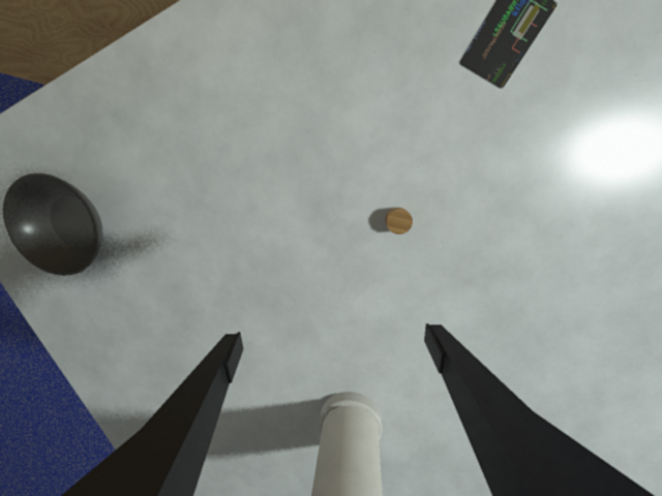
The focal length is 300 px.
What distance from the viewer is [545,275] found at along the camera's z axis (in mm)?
357

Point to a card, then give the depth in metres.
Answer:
(506,38), 0.301 metres

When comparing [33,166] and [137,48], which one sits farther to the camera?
[33,166]

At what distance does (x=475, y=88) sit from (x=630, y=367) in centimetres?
39.6

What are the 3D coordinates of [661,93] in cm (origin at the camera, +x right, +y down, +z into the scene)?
(33.4, -15.6, 30.0)

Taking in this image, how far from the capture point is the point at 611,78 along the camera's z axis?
30.1 centimetres

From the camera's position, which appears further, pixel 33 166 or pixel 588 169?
pixel 33 166

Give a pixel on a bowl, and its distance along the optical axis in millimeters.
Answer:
[52,223], 408 millimeters

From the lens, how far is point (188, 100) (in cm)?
35.1

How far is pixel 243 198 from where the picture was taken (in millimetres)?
374

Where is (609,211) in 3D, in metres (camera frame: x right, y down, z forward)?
(0.312, -0.041, 0.332)

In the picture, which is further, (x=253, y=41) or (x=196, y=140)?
(x=196, y=140)

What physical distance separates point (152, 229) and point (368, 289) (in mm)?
299

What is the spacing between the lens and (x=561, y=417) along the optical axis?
40.3 centimetres

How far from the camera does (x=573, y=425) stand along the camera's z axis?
1.325ft

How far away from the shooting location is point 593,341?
37.2 cm

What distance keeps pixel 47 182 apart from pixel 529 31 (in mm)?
578

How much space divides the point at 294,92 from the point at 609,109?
0.333 m

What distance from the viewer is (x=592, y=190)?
0.329 m

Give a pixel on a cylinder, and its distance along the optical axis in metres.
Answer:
(398, 220), 0.338 metres
